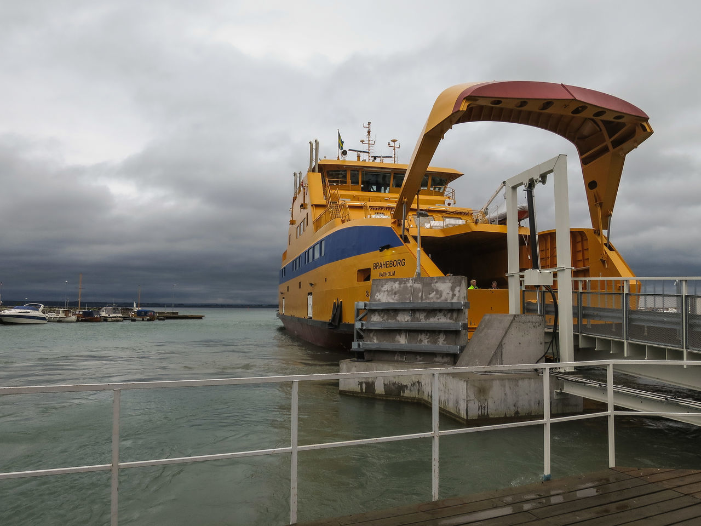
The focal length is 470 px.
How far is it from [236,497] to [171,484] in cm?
95

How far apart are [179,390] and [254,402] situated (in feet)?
8.27

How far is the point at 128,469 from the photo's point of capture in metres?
6.11

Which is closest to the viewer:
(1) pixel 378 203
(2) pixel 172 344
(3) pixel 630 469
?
(3) pixel 630 469

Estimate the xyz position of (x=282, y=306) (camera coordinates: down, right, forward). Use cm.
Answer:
(299, -465, 3206)

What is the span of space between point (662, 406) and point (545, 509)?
3974 millimetres

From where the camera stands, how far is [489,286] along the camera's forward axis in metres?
16.2

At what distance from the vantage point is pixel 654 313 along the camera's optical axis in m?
6.59

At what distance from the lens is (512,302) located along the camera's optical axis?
9.30 metres

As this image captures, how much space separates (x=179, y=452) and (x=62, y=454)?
167cm

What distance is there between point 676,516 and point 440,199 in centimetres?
1717

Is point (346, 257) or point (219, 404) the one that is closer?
point (219, 404)

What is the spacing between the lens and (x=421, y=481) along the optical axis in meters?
5.45

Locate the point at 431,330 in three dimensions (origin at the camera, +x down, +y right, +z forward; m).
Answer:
(1.40, 1.68, 9.69)

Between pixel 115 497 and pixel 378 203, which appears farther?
pixel 378 203

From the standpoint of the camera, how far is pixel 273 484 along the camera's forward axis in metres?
5.50

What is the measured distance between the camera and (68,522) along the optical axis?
4.62 meters

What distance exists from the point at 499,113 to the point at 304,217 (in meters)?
14.3

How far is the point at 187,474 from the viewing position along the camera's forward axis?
19.3 feet

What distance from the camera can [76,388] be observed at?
2.84 m

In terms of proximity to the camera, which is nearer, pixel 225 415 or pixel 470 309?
pixel 225 415

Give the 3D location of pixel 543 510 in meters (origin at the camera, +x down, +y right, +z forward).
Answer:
(1.81, 1.41, 3.40)

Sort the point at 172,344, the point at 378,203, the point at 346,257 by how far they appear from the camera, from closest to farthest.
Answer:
the point at 346,257 < the point at 378,203 < the point at 172,344
